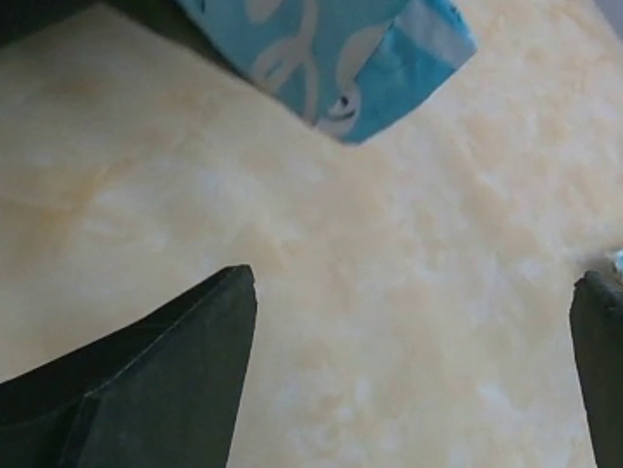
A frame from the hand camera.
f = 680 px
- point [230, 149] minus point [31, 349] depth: 0.079 m.
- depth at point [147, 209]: 0.284 m.
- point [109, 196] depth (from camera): 0.279 m.
